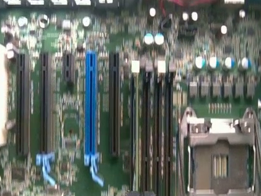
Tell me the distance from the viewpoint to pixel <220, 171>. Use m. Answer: From where the picture was taken, pixel <220, 171> is about 0.218 metres away.
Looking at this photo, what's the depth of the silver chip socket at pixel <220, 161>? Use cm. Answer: The silver chip socket at pixel <220, 161> is at a depth of 21.8 centimetres.
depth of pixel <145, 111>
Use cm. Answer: Measured from the camera, pixel <145, 111> is 22.0 centimetres away.
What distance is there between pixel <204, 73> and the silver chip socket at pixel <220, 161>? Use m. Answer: A string stretched from pixel <204, 73> to the silver chip socket at pixel <220, 161> would measure 0.081 metres.
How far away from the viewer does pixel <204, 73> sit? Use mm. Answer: The camera is separated from pixel <204, 73> by 224 millimetres.
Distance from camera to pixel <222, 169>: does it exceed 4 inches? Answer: Yep.
